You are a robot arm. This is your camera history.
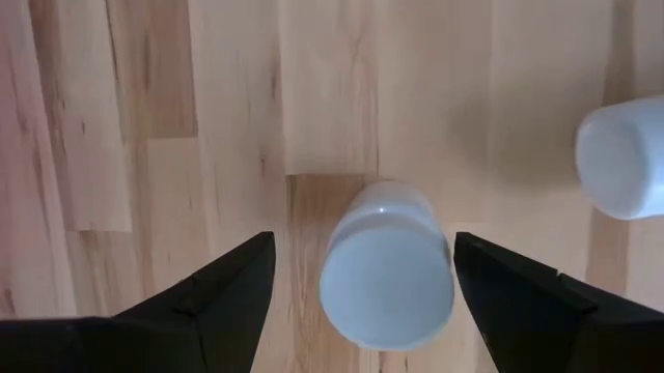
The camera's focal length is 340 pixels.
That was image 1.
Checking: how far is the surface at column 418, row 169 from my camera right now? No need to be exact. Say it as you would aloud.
fifteen centimetres
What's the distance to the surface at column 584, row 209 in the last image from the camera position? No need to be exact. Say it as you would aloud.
fourteen centimetres
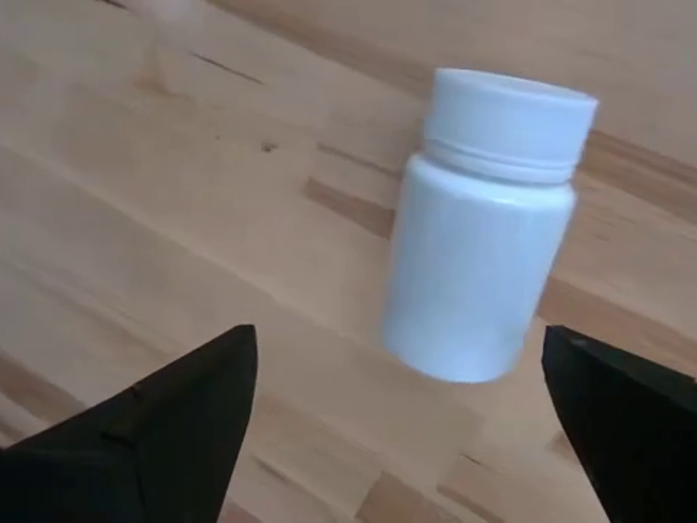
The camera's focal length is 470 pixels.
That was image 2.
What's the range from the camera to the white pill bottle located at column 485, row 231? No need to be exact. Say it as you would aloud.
ten centimetres
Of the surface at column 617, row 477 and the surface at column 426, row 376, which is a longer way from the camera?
the surface at column 426, row 376
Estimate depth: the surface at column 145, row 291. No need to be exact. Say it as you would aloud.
twenty-one centimetres
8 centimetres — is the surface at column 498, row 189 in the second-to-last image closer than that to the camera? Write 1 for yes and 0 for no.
0
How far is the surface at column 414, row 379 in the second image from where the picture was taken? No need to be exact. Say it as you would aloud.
seventeen centimetres
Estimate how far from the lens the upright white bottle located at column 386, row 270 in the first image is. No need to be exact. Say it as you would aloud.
nine centimetres
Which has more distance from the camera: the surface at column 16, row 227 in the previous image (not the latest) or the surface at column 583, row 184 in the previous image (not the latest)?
the surface at column 16, row 227 in the previous image (not the latest)
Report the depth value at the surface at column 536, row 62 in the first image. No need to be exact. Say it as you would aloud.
fourteen centimetres
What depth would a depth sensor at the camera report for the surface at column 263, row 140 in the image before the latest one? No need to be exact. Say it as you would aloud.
sixteen centimetres
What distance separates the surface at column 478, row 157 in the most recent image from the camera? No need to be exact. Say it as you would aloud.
ten centimetres
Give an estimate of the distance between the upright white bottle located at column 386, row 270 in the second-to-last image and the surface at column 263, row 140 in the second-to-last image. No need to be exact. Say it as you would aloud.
ten centimetres
